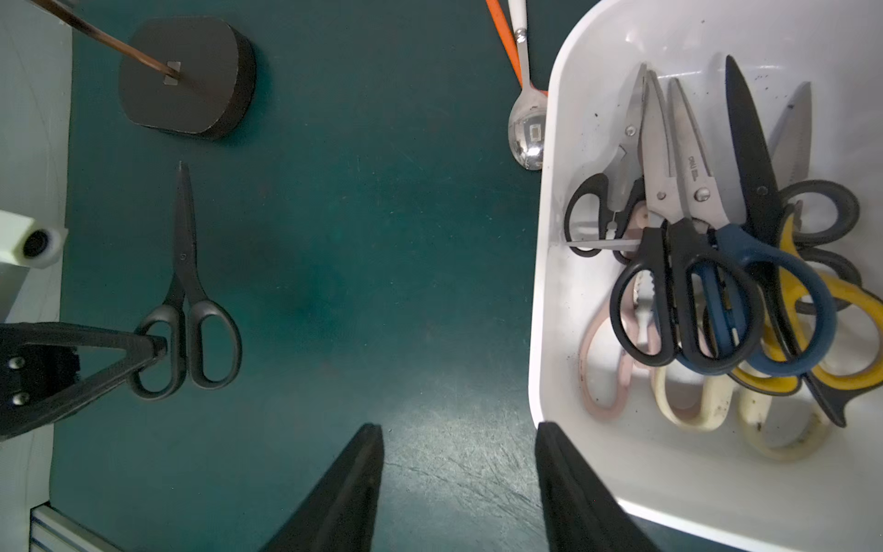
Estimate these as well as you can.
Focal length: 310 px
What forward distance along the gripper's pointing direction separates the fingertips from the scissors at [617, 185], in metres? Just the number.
0.147
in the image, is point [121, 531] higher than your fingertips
no
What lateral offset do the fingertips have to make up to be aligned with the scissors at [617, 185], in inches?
right by 4.2
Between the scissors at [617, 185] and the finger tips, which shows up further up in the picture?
the scissors at [617, 185]
